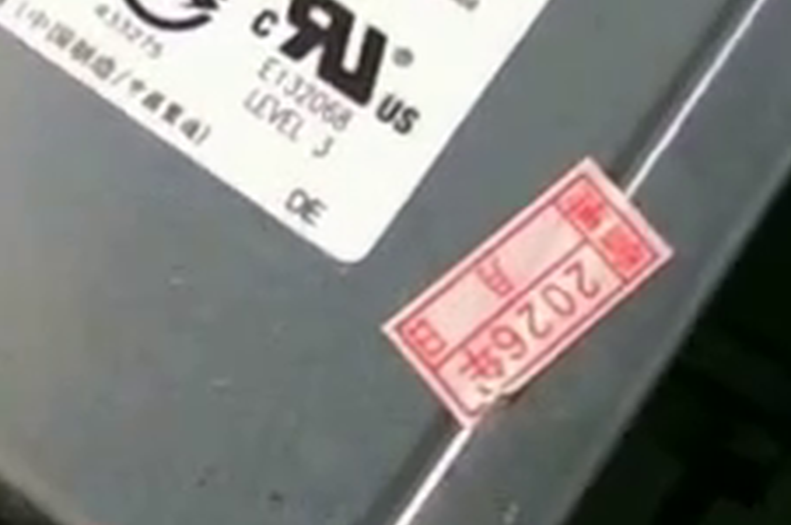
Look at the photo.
Turning the camera which way, right or left, would fail to move the grey metal box at pixel (127, 355) toward the centre of the frame?
right
If you read the photo like a line of Hebrew text, does the grey metal box at pixel (127, 355) come before or after the middle?
after
